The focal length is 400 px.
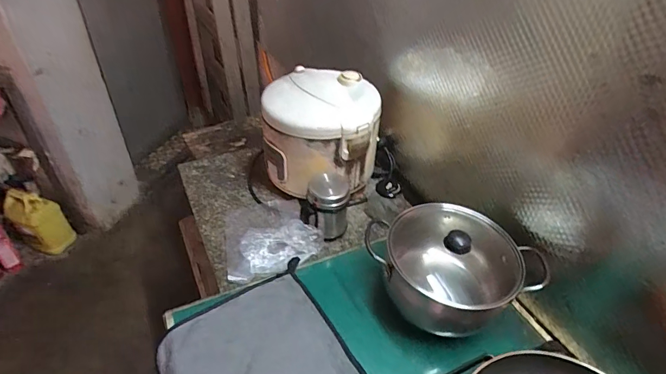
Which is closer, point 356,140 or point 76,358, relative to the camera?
point 356,140

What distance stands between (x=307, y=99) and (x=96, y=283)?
1535 mm

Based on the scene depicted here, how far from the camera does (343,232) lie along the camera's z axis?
2.834ft

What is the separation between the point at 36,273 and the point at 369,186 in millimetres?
1646

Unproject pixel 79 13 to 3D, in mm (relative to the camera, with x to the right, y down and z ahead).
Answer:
(-1036, -709, 1628)

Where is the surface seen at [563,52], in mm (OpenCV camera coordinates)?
(373, -217, 643)

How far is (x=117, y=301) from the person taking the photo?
1.75 meters

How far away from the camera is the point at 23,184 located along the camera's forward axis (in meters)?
1.70

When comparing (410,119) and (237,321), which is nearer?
(237,321)

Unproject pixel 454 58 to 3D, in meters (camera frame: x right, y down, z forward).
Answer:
(0.234, -0.247, 0.766)

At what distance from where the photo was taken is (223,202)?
0.95m

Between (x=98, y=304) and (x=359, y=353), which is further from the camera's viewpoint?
(x=98, y=304)

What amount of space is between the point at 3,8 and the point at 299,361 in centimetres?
146.7

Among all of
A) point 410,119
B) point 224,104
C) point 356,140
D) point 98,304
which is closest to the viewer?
point 356,140

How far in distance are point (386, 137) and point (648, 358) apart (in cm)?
65.8

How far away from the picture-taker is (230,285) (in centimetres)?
77.0

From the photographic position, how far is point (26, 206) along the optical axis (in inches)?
65.13

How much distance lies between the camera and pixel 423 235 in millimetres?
773

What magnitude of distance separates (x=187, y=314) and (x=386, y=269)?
35.2 cm

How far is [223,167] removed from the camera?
1060 mm

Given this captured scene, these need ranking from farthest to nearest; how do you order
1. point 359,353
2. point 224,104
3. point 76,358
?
point 224,104 → point 76,358 → point 359,353

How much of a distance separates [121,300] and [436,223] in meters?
1.58

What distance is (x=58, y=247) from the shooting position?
1.88 meters
